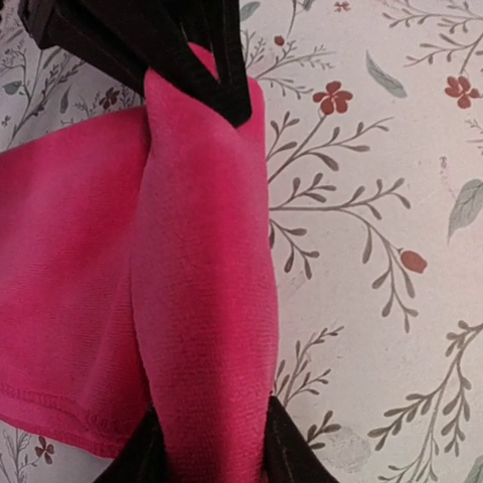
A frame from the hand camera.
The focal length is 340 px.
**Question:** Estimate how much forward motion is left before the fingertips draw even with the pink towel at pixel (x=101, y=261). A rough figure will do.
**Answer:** Something like 5 centimetres.

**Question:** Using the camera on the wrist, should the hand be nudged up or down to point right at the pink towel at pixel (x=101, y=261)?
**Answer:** It's up.

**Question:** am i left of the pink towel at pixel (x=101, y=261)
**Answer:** No

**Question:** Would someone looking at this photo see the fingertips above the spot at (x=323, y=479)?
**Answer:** Yes.

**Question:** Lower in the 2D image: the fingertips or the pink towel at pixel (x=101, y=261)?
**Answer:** In the 2D image, the fingertips appear lower than the pink towel at pixel (x=101, y=261).

